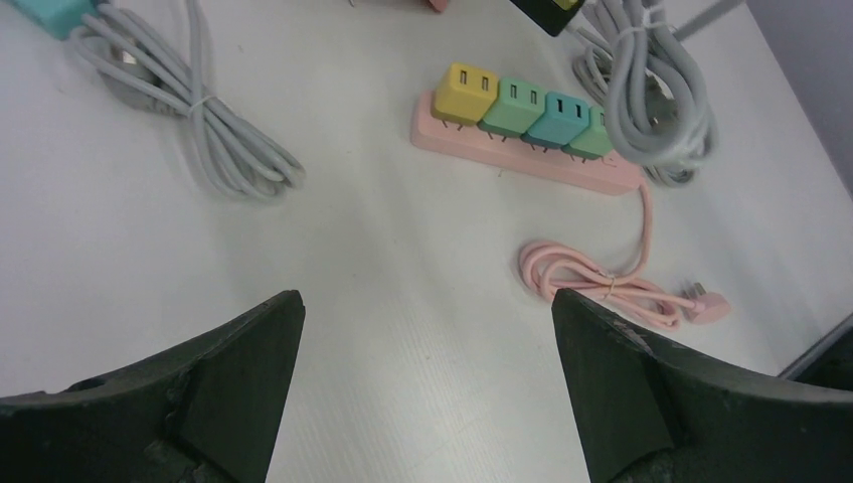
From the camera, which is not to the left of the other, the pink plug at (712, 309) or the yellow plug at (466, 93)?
The pink plug.
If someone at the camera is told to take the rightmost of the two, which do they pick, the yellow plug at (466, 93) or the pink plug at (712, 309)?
The pink plug.
